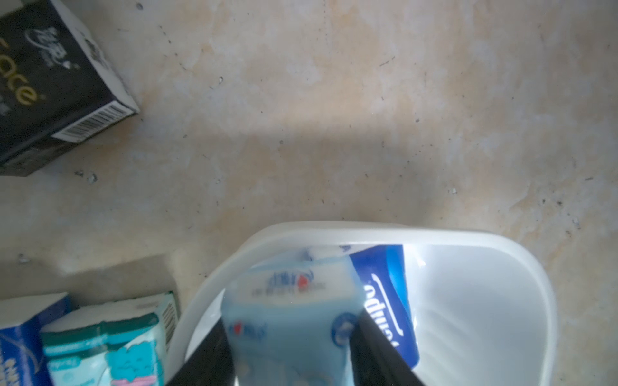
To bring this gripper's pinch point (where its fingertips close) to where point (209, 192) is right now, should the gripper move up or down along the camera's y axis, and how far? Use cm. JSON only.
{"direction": "up", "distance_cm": 5.1}

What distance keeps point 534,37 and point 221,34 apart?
8.56 inches

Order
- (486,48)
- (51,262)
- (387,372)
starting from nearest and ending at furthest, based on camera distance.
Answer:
(387,372) < (51,262) < (486,48)

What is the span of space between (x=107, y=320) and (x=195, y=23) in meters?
0.152

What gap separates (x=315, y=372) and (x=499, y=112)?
0.647 ft

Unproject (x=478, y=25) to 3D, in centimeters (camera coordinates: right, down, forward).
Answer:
(12.3, -10.8, 14.7)

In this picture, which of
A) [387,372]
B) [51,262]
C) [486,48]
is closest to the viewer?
[387,372]

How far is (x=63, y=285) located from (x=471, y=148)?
10.61 inches

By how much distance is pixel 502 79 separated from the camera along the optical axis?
0.505 ft

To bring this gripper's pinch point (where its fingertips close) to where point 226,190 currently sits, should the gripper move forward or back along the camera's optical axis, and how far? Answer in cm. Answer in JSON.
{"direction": "forward", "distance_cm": 3.5}

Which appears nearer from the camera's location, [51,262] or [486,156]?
[51,262]

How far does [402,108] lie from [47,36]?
0.184 m

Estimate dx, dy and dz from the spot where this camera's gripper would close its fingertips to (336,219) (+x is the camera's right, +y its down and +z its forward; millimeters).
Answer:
(24, -34, 48)

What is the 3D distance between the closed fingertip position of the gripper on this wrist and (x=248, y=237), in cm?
5.7

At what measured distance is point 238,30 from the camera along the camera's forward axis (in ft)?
0.402

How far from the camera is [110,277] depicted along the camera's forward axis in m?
0.124

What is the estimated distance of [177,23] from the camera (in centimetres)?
11.7

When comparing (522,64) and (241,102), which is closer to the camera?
(241,102)

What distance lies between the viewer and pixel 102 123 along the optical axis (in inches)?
4.20

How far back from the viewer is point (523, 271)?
0.092 m

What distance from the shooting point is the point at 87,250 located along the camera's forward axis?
0.396ft

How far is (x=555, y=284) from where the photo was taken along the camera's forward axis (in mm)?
180

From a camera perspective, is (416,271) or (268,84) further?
(416,271)

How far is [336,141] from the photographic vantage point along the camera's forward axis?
13.8 centimetres

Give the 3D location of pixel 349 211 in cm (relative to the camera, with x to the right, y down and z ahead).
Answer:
(3.3, 1.1, 14.4)

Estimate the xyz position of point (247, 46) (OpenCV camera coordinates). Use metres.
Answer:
(-0.030, -0.080, 0.124)

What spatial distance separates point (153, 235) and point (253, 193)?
2.42 inches
